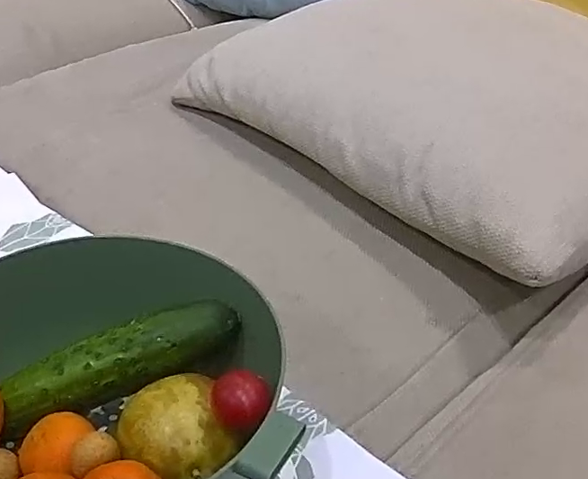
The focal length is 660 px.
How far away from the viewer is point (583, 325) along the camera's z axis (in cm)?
43.7

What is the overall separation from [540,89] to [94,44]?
0.659 m

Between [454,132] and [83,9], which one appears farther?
[83,9]

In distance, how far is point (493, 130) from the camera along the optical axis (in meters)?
0.484

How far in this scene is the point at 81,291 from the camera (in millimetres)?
372

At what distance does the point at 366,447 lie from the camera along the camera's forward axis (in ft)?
1.200

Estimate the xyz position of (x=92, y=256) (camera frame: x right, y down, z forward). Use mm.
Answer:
(-113, 8, 369)

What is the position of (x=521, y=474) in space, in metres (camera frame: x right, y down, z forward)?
(0.127, 0.122, 0.337)

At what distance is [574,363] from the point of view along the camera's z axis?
40.8 centimetres

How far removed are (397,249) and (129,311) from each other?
218 mm

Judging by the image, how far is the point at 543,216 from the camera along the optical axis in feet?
1.391

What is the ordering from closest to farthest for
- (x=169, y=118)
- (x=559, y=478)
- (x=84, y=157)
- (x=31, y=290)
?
(x=559, y=478), (x=31, y=290), (x=84, y=157), (x=169, y=118)

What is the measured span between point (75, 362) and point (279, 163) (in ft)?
1.033

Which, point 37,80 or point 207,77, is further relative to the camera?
point 37,80

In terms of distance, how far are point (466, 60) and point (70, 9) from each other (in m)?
0.649

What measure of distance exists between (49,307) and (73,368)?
0.057 meters

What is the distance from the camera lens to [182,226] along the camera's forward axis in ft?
1.729

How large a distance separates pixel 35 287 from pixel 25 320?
2.0 centimetres

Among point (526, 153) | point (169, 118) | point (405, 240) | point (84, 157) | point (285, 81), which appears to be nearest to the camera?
point (526, 153)

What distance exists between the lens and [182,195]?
22.20 inches

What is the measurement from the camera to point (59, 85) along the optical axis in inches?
31.42

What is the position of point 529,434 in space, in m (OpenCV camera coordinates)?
(0.138, 0.106, 0.361)

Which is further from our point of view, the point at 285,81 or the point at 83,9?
the point at 83,9
